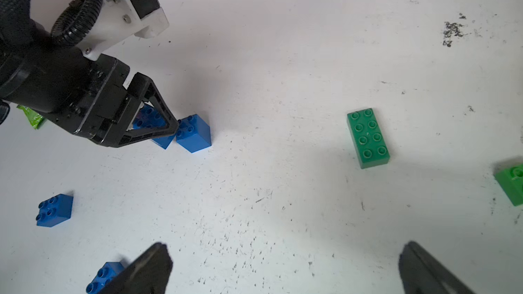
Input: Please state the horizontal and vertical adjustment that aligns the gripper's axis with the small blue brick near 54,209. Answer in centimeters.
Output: 32.1 cm left, then 16.1 cm down
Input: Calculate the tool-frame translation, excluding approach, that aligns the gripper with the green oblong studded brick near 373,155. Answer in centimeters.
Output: 9.9 cm right, then 6.5 cm down
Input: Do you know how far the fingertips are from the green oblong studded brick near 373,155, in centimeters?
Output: about 20.0 cm
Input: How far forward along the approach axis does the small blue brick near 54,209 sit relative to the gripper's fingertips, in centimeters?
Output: about 17.5 cm
